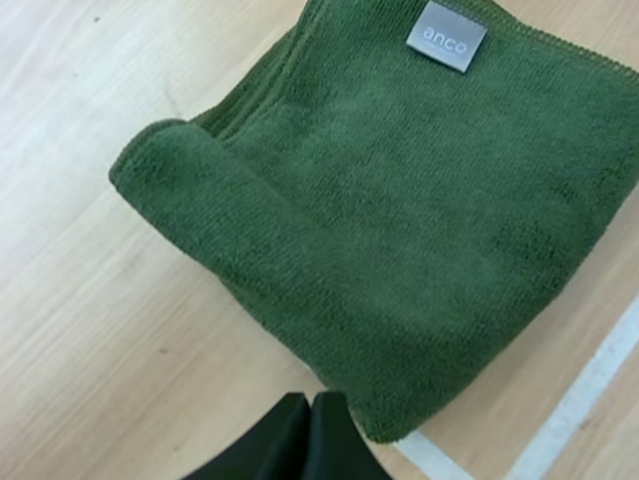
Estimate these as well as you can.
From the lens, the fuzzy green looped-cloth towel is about 0.231 m away.
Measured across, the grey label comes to 0.031 m.
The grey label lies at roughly 0.246 m from the camera.
